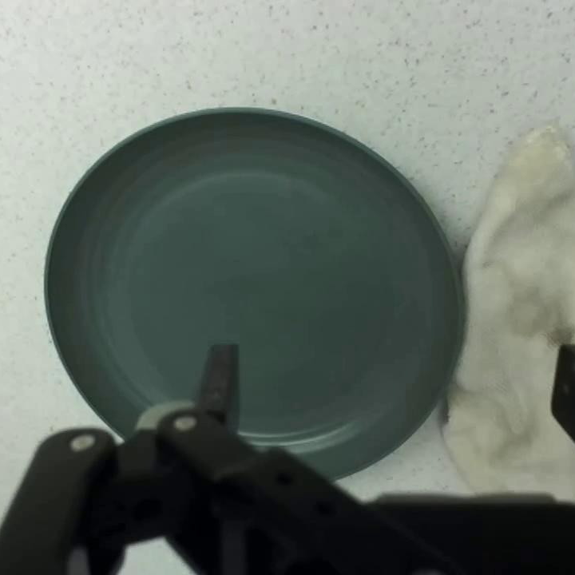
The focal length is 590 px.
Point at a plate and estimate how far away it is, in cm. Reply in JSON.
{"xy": [247, 236], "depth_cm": 36.1}
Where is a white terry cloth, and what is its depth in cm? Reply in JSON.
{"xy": [563, 284], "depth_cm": 34.2}
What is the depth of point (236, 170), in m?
0.346
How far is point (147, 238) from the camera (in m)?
0.370
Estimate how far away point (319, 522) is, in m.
0.083
